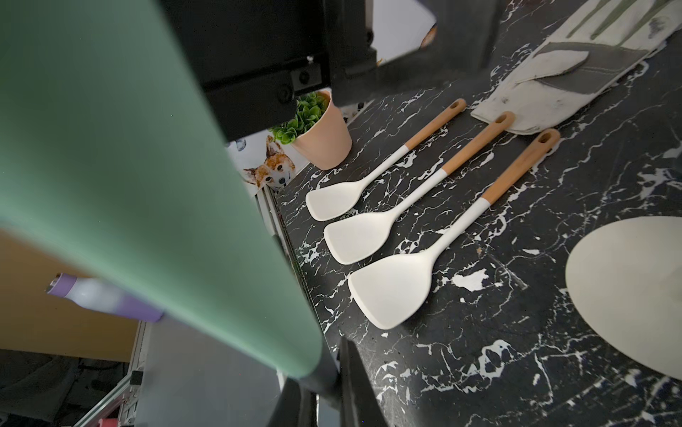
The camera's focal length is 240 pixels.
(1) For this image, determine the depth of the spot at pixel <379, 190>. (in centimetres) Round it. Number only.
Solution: 46
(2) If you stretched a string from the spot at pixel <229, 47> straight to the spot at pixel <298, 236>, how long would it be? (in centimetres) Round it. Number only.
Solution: 46
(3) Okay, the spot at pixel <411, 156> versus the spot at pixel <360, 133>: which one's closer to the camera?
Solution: spot at pixel <411, 156>
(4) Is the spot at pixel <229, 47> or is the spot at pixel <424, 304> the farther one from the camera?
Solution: spot at pixel <424, 304>
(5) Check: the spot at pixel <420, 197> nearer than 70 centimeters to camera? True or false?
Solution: True
